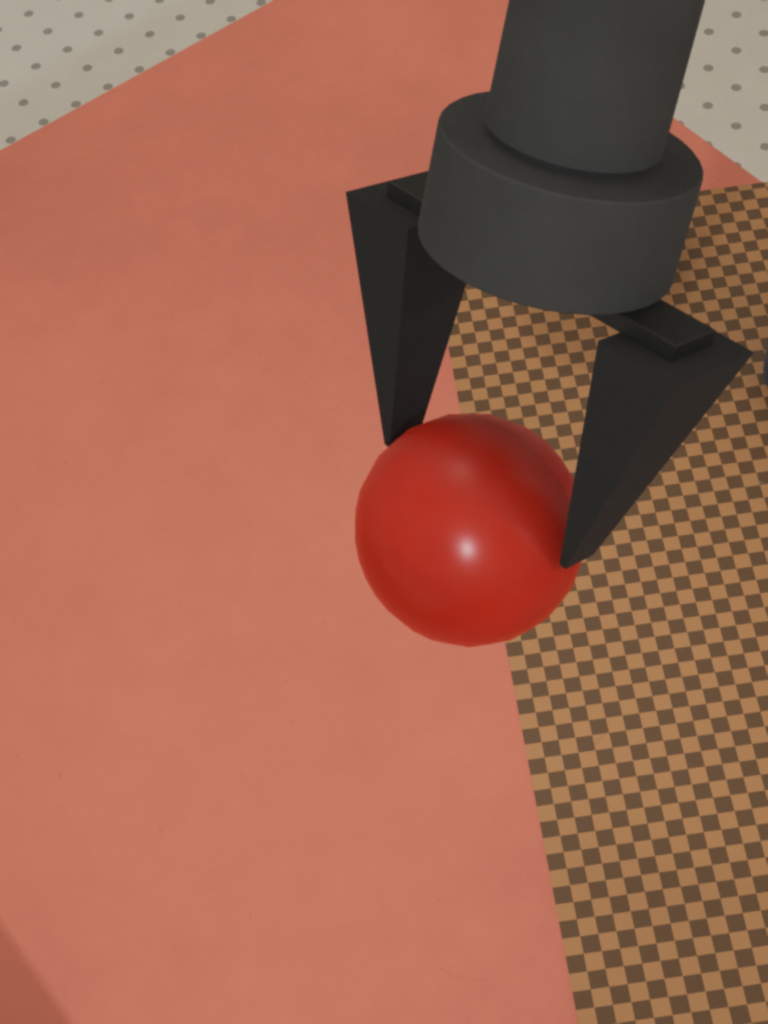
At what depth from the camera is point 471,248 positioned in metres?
0.52

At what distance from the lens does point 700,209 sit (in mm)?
1058

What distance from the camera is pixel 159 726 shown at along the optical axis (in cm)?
87.6

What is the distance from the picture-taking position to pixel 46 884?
2.725ft

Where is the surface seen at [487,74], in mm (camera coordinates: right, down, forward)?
(68, -287, 1141)

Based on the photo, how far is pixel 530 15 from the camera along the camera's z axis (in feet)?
1.62

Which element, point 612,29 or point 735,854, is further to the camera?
point 735,854

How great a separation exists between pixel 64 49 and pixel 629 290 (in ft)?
5.85

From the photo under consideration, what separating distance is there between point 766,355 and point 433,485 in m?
0.45

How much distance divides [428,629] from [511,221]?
0.15m

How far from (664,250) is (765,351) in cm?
47.5

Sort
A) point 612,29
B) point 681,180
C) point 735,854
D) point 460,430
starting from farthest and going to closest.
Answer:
point 735,854 > point 460,430 > point 681,180 > point 612,29

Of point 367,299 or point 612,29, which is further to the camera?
point 367,299

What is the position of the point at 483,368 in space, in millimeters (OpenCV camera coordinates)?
(57, -82, 997)

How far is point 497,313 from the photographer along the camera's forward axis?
3.347 ft

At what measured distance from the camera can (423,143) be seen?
1.11 metres

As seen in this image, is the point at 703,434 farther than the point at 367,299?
Yes

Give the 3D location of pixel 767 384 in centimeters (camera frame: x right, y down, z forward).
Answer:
(21.3, -7.1, 96.9)

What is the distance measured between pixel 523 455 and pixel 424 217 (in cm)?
9.1

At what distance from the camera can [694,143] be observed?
3.583 ft

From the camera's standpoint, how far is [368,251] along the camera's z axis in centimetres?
58.2

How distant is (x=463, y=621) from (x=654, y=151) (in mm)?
167

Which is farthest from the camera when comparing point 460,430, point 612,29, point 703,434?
point 703,434
